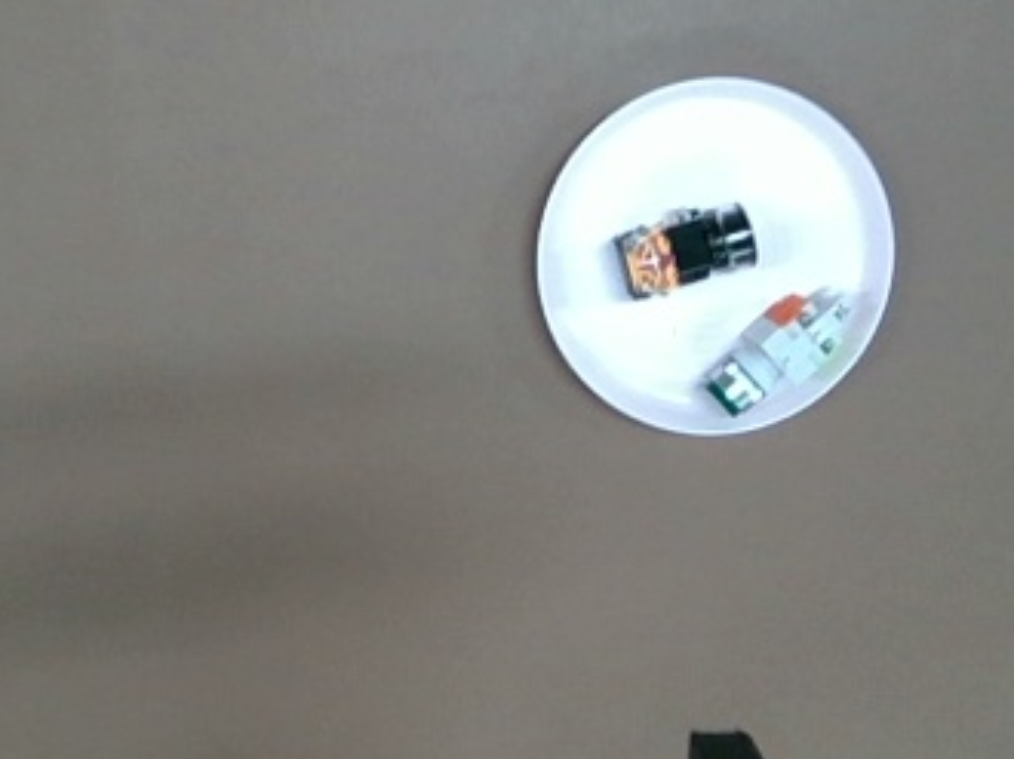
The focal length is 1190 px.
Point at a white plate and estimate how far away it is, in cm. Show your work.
Pixel: (705, 142)
Opposite edges: (715, 78), (715, 434)
Size in pixels = 434 − 78 = 356 px
Physical size ≈ 18.5 cm
Depth = focal length × physical size ÷ size in pixels = 1190 × 18.5 ÷ 356 = 61.8 cm
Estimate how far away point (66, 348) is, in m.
0.639
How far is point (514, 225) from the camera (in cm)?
63.1
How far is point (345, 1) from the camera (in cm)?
61.3
